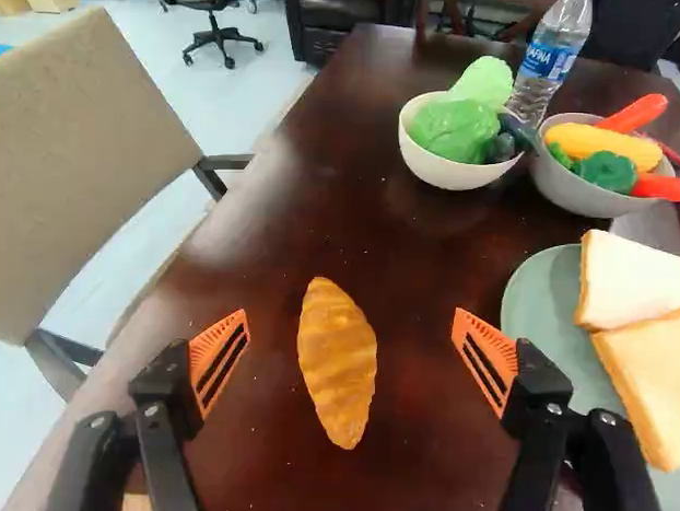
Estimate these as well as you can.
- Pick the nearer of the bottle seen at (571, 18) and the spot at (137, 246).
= bottle seen at (571, 18)
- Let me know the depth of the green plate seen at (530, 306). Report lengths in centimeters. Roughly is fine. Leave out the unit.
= 26
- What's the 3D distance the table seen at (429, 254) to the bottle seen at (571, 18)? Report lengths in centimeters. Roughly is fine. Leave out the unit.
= 34
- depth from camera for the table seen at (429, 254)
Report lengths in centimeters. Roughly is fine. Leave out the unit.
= 30
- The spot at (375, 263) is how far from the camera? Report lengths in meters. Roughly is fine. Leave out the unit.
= 0.30
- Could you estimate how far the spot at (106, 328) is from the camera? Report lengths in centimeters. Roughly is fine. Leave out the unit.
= 98
